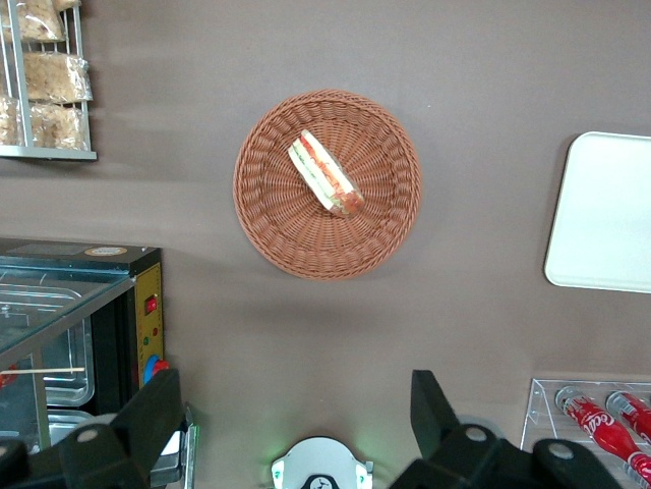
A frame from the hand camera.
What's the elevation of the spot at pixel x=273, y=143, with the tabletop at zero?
0.7 inches.
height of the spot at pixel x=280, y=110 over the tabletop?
2.2 inches.
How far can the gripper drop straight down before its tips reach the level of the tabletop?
20.7 inches.
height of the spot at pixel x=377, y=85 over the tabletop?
0.0 inches.
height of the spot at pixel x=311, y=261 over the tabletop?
1.3 inches.
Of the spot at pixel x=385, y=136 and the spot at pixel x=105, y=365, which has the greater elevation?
The spot at pixel x=105, y=365.
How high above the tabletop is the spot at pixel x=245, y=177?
1.8 inches.
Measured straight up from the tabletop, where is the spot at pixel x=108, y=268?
4.9 inches.
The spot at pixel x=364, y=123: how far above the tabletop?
1.1 inches.
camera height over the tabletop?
26.6 inches.
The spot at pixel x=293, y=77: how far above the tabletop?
0.0 inches.
